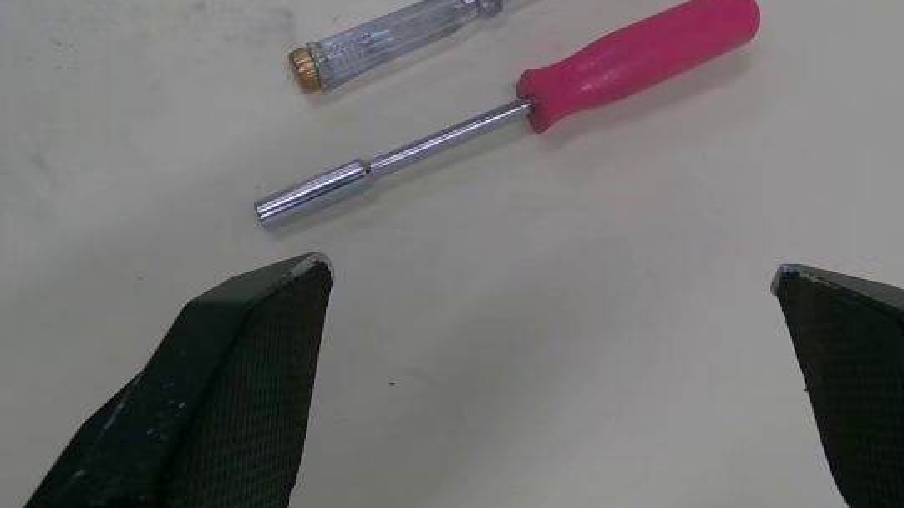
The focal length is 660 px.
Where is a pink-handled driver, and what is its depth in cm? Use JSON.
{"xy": [702, 29], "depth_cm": 21.3}
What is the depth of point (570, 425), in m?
0.19
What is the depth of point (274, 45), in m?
0.20
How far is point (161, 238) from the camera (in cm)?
18.6
